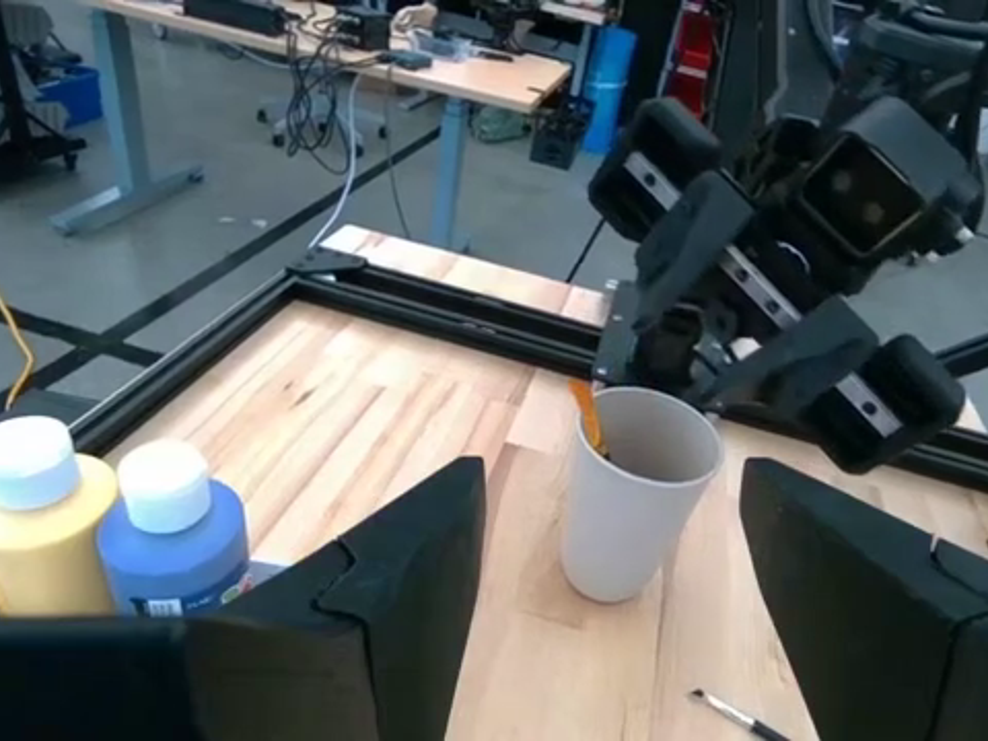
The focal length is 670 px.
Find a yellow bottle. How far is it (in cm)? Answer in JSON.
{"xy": [42, 497], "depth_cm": 23.3}
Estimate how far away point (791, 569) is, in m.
0.09
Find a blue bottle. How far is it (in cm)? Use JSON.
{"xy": [173, 544], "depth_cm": 23.7}
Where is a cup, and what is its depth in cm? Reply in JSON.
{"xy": [637, 492], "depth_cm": 34.1}
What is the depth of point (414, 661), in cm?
7.3
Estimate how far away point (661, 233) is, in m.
0.28
